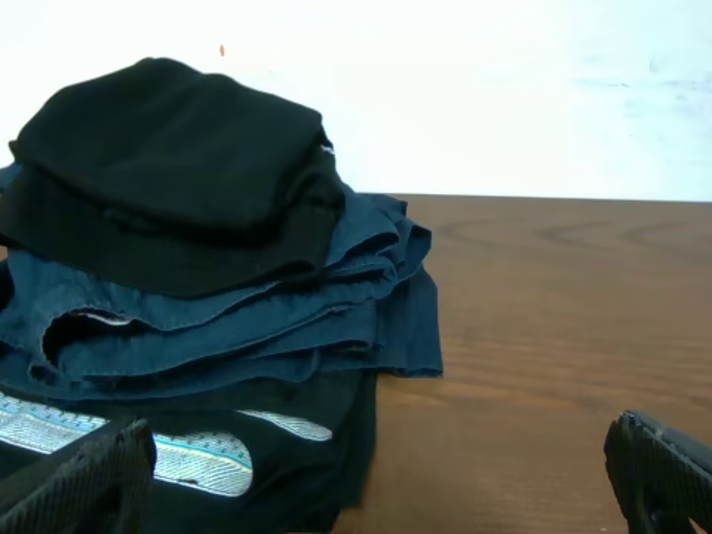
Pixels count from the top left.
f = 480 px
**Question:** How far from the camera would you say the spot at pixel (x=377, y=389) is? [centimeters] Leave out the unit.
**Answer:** 32.7

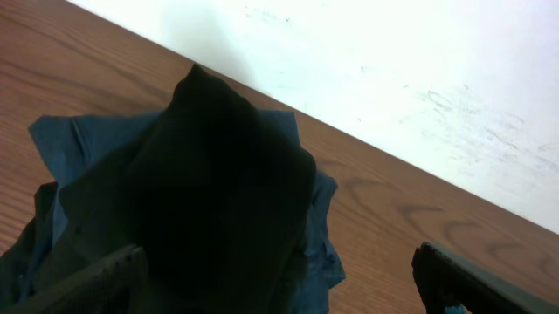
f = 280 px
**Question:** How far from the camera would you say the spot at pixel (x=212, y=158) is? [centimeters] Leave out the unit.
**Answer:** 22.5

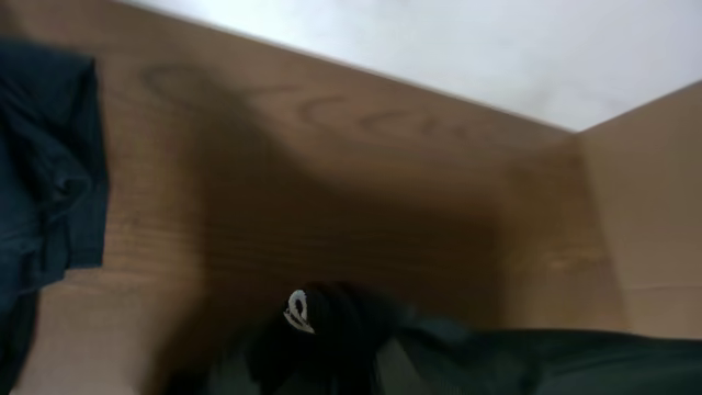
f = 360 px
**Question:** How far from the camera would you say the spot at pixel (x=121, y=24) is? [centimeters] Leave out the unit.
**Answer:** 41.7

